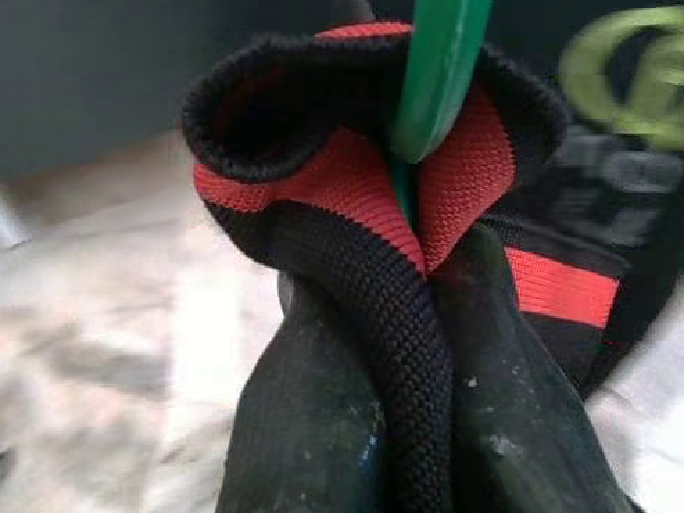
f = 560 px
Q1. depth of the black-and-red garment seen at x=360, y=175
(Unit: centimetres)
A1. Roughly 6.7 centimetres.

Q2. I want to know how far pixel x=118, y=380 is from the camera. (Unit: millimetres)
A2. Approximately 860 millimetres.

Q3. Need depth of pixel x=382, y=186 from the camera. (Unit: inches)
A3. Close to 2.7 inches.

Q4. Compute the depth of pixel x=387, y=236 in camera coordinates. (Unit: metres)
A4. 0.065 metres from the camera.

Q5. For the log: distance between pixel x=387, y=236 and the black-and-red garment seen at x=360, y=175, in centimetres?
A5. The distance is about 0.9 centimetres.

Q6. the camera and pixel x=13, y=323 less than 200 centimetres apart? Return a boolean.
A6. true

